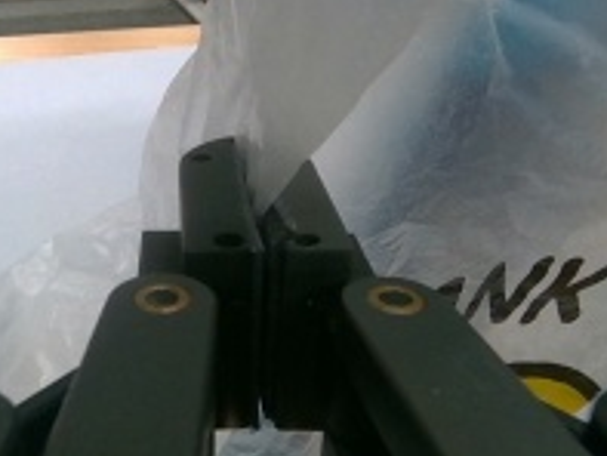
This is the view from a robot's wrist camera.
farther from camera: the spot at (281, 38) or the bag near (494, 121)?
the bag near (494, 121)
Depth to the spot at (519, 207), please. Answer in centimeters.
approximately 15.6 cm
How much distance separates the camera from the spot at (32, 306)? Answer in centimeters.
approximately 29.9 cm
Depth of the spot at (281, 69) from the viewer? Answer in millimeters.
approximately 100 mm
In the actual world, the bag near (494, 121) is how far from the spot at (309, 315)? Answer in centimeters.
approximately 7.8 cm
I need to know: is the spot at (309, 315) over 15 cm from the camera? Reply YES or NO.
NO
